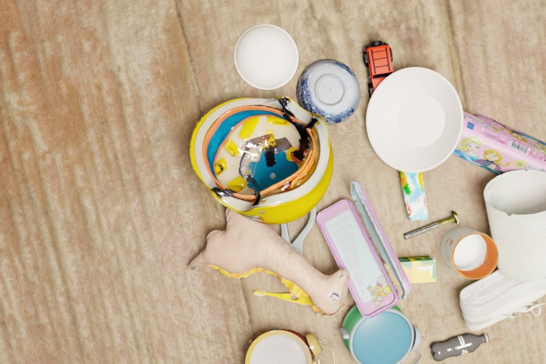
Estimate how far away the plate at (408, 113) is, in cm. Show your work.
Edge pixels: (414, 66), (414, 172)
Actual size across the line of sight ≈ 18.2 cm
Size in the image = 172 − 66 = 106 px
Focal length ≈ 660 px
Depth = focal length × actual size ÷ size in the image = 660 × 18.2 ÷ 106 = 113.3 cm
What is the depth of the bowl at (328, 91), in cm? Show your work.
Edge pixels: (329, 59), (329, 123)
Actual size across the line of sight ≈ 11.2 cm
Size in the image = 123 − 59 = 64 px
Depth = focal length × actual size ÷ size in the image = 660 × 11.2 ÷ 64 = 115.5 cm
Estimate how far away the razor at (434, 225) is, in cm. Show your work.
Edge pixels: (405, 239), (458, 215)
Actual size across the line of sight ≈ 10.7 cm
Size in the image = √((458 − 405)² + (239 − 215)²) = 58 px
Depth = focal length × actual size ÷ size in the image = 660 × 10.7 ÷ 58 = 121.8 cm
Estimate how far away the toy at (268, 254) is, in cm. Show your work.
Edge pixels: (206, 237), (348, 286)
Actual size across the line of sight ≈ 26.1 cm
Size in the image = √((348 − 206)² + (286 − 237)²) = 150 px
Depth = focal length × actual size ÷ size in the image = 660 × 26.1 ÷ 150 = 114.8 cm
